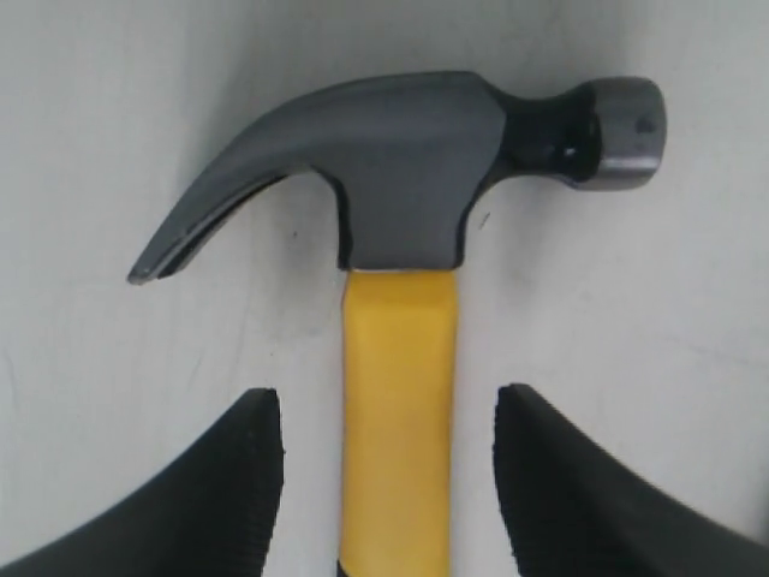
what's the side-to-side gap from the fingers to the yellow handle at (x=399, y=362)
0.2 centimeters right.
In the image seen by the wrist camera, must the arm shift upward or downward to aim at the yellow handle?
Up.
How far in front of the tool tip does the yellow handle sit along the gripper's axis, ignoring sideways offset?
0.7 centimeters.
